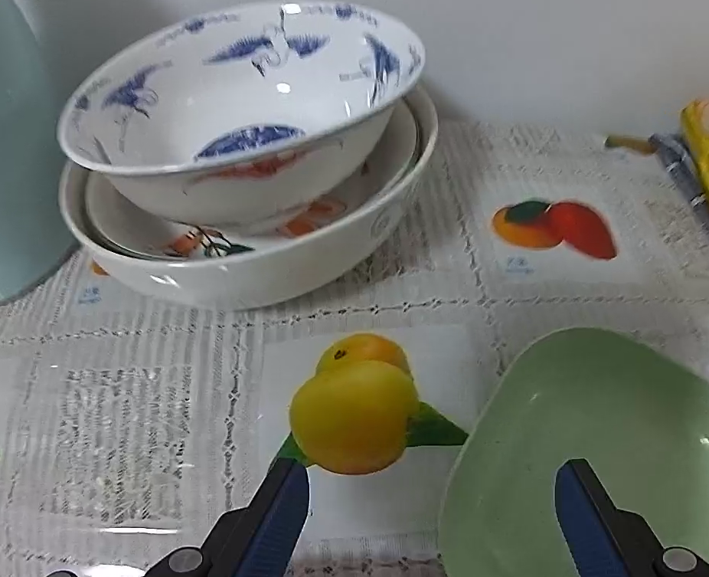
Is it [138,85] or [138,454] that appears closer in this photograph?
[138,454]

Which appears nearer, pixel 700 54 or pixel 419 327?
pixel 419 327

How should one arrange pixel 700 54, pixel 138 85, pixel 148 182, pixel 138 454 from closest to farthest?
pixel 148 182 → pixel 138 454 → pixel 138 85 → pixel 700 54

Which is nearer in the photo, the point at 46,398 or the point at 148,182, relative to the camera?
the point at 148,182

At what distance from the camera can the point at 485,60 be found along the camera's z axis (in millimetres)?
315

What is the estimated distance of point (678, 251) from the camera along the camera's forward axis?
0.264 metres

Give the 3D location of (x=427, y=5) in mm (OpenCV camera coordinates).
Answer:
(41, -197, 282)

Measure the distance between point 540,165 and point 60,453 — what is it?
13.55 inches

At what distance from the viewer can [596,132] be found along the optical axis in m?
0.350

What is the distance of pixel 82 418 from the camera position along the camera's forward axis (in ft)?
0.652

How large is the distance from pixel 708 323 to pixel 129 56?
0.376m

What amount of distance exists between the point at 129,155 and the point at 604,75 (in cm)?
34.9

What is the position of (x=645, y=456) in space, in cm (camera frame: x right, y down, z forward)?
(13.5, 7.6, 17.9)

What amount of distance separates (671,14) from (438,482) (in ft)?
1.265

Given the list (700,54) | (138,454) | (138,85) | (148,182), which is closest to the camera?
(148,182)

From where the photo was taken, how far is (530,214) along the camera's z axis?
0.278 meters

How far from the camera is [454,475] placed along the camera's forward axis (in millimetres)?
157

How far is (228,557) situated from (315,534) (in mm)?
108

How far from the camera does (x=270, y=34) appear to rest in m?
0.265

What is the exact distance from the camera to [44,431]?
194mm

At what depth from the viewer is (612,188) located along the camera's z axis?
0.986 ft

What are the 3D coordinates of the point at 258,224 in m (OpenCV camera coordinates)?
(-0.040, -0.027, 0.191)

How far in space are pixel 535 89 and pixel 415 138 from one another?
7.10 inches
